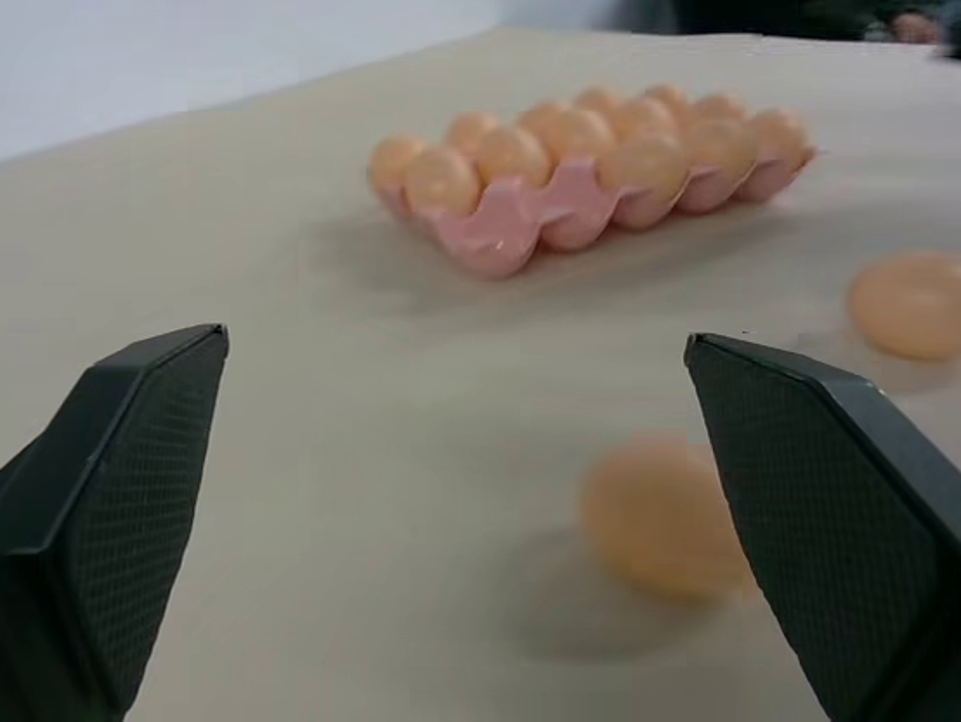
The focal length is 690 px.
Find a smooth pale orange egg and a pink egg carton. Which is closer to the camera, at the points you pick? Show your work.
Smooth pale orange egg: at (904, 297), depth ≈ 23.8 cm
Pink egg carton: at (566, 214), depth ≈ 32.2 cm
Compare the depths: 23.8 < 32.2
Answer: smooth pale orange egg
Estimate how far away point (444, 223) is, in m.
0.33
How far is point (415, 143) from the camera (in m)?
0.37
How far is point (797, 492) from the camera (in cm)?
7.6
